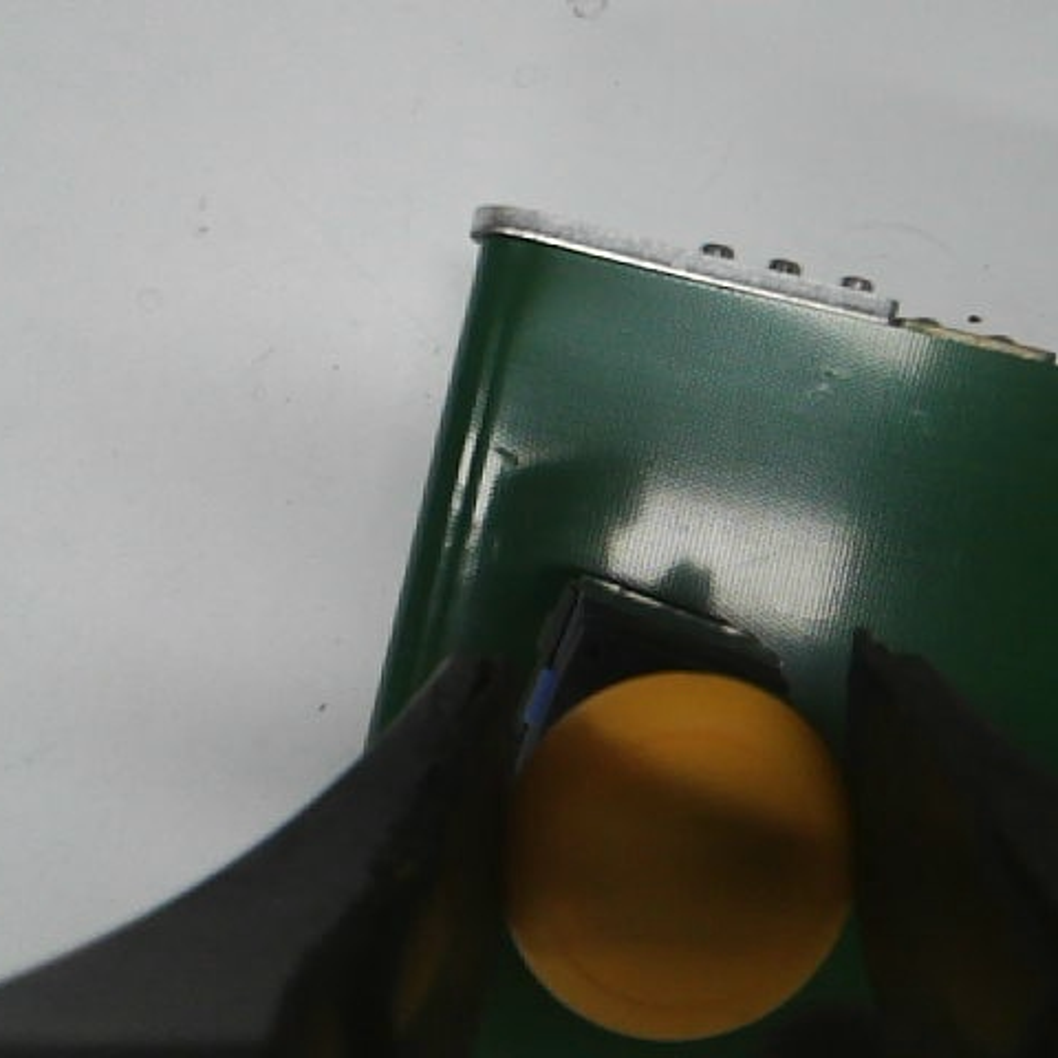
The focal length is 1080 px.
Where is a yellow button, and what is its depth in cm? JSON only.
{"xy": [682, 816], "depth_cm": 11.3}
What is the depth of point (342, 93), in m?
0.265
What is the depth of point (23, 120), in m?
0.258
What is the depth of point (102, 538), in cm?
25.7
